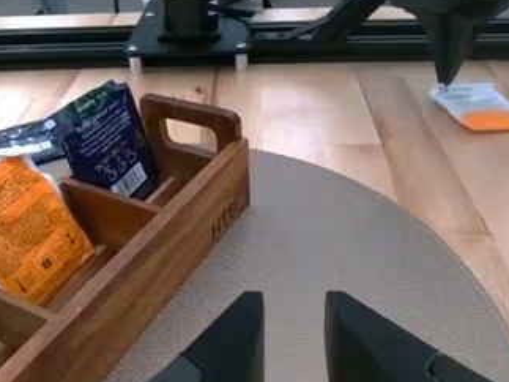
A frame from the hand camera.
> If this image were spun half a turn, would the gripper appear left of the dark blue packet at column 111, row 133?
yes
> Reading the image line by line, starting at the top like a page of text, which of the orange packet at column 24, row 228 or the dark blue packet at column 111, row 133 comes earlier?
the dark blue packet
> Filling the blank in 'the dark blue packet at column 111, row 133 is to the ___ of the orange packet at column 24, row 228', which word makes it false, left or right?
left
